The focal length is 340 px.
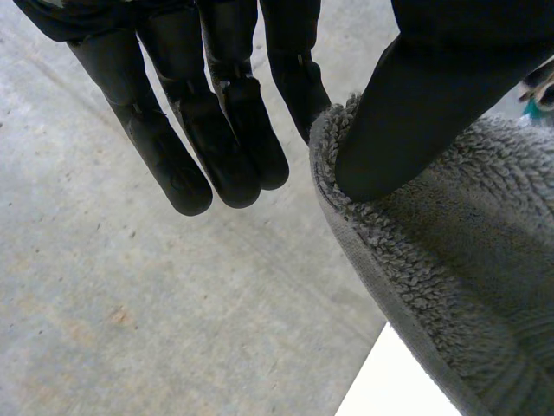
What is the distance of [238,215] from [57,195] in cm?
31.5

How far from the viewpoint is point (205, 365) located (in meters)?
0.578

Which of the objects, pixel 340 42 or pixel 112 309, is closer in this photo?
pixel 112 309

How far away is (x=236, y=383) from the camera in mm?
584

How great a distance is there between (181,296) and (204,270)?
0.197ft

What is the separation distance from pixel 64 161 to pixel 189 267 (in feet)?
0.943

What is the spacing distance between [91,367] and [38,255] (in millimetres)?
202

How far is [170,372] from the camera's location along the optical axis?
0.563 metres

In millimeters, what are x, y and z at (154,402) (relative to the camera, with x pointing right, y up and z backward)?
(-200, -311, -546)

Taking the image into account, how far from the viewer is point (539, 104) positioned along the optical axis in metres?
0.548

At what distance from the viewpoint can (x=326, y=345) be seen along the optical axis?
2.110 feet

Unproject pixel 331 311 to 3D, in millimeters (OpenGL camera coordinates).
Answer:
(106, -196, -663)

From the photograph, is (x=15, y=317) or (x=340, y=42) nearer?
(x=15, y=317)

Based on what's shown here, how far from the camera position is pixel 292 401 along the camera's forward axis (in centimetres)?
60.1

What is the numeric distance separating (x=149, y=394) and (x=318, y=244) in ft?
1.301

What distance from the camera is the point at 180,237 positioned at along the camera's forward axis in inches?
24.43

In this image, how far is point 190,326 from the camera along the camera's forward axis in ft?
1.930

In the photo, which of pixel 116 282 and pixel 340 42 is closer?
pixel 116 282

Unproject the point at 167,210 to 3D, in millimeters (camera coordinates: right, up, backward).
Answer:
(-203, 1, -625)

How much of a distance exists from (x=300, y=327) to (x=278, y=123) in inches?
16.78

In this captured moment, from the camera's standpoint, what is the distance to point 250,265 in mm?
643
